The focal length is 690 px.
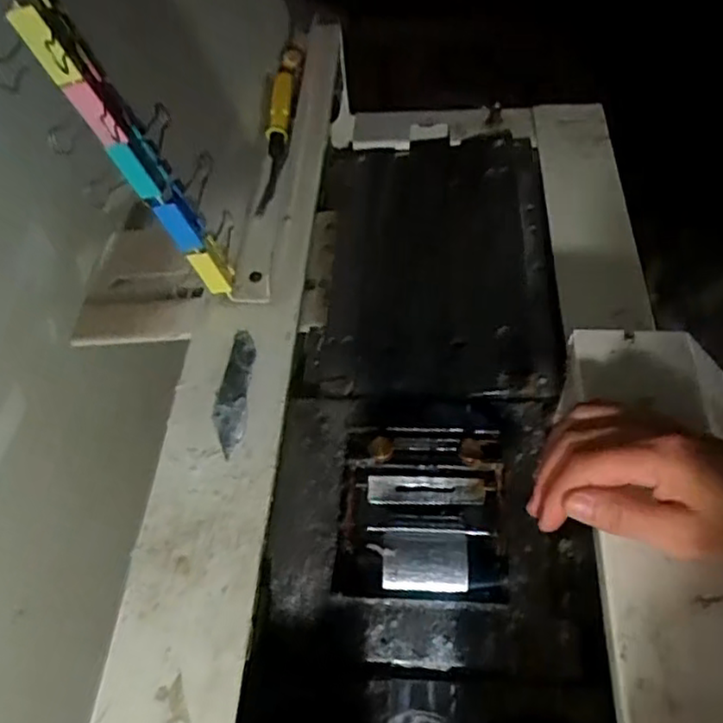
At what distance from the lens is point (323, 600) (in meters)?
0.477

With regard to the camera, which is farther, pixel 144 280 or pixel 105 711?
pixel 144 280

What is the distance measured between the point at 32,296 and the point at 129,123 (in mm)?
407

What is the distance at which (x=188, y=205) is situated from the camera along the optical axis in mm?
463

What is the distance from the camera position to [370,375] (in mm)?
590

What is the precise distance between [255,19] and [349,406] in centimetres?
47.6

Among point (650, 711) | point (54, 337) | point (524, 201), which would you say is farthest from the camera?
point (54, 337)

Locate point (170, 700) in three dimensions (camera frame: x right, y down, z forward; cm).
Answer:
(-9.9, 17.6, 35.6)

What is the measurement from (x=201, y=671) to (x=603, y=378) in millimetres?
296

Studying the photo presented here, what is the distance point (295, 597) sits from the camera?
483mm

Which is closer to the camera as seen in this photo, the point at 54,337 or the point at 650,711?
the point at 650,711

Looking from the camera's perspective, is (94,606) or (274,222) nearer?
(274,222)

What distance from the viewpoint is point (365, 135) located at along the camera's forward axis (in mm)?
835

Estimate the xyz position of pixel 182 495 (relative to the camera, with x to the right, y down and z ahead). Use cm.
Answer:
(-11.0, 8.3, 42.2)

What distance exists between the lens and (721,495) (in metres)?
0.336

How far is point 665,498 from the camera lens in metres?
0.349

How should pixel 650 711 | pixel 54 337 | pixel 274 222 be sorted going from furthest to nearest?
pixel 54 337 → pixel 274 222 → pixel 650 711

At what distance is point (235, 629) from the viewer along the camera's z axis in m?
0.376

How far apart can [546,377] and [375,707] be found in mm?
284

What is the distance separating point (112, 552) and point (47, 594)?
3.32 inches

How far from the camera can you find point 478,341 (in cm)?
60.5

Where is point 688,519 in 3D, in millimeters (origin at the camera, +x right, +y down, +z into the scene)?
(162, 78, 340)

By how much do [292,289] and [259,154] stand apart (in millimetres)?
142
